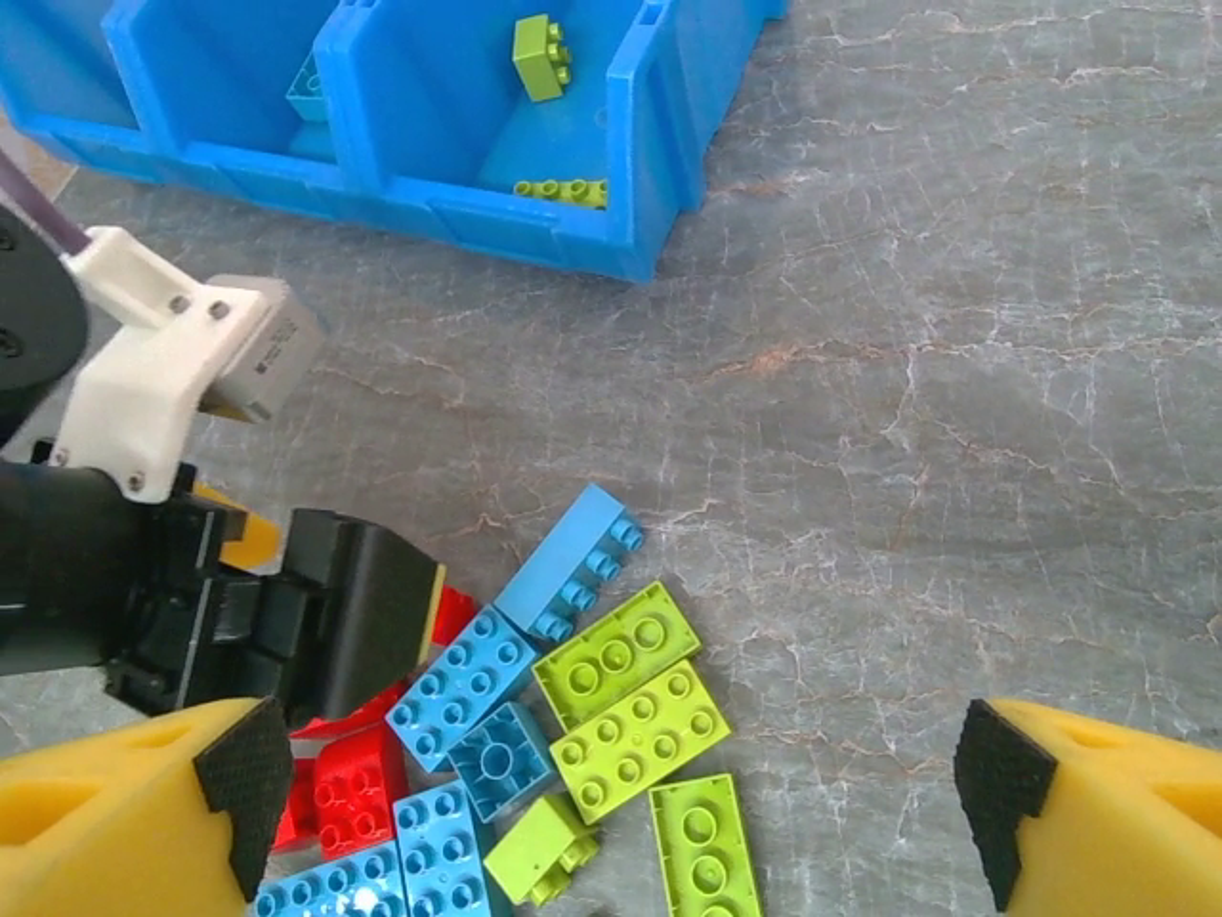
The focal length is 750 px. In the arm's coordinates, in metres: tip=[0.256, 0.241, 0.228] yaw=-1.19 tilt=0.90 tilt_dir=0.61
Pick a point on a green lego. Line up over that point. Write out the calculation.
Green lego: at (646, 635)
Spot straight below the gripper: (778, 763)
Offset right in the image ≈ -0.048 m
Offset up in the image ≈ 0.049 m
Image right, in the arm's axes = (cos(yaw), sin(yaw)) = (cos(-1.19), sin(-1.19)) = (0.372, -0.928)
Image up, in the arm's axes = (-sin(yaw), cos(yaw)) = (0.928, 0.372)
Move = offset right × image right + offset up × image up = -0.048 × (0.372, -0.928) + 0.049 × (0.928, 0.372) = (0.028, 0.063) m
New position = tip + move = (0.256, 0.241) + (0.028, 0.063) = (0.284, 0.304) m
Length of the move = √(0.028² + 0.063²) = 0.069 m
Lined up to begin with (within 0.02 m)? 0.069 ≥ 0.02, so no
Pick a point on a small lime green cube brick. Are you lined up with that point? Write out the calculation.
Small lime green cube brick: at (541, 58)
Spot straight below the gripper: (778, 763)
Offset right in the image ≈ -0.094 m
Offset up in the image ≈ 0.363 m
Image right, in the arm's axes = (cos(yaw), sin(yaw)) = (cos(-1.19), sin(-1.19)) = (0.372, -0.928)
Image up, in the arm's axes = (-sin(yaw), cos(yaw)) = (0.928, 0.372)
Move = offset right × image right + offset up × image up = -0.094 × (0.372, -0.928) + 0.363 × (0.928, 0.372) = (0.302, 0.222) m
New position = tip + move = (0.256, 0.241) + (0.302, 0.222) = (0.558, 0.463) m
Length of the move = √(0.302² + 0.222²) = 0.375 m
Lined up (within 0.02 m)? 0.375 ≥ 0.02, so no
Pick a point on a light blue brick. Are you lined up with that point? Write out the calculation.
Light blue brick: at (579, 554)
Spot straight below the gripper: (778, 763)
Offset right in the image ≈ -0.069 m
Offset up in the image ≈ 0.078 m
Image right, in the arm's axes = (cos(yaw), sin(yaw)) = (cos(-1.19), sin(-1.19)) = (0.372, -0.928)
Image up, in the arm's axes = (-sin(yaw), cos(yaw)) = (0.928, 0.372)
Move = offset right × image right + offset up × image up = -0.069 × (0.372, -0.928) + 0.078 × (0.928, 0.372) = (0.047, 0.093) m
New position = tip + move = (0.256, 0.241) + (0.047, 0.093) = (0.303, 0.334) m
Length of the move = √(0.047² + 0.093²) = 0.104 m
Lined up (within 0.02 m)? 0.104 ≥ 0.02, so no
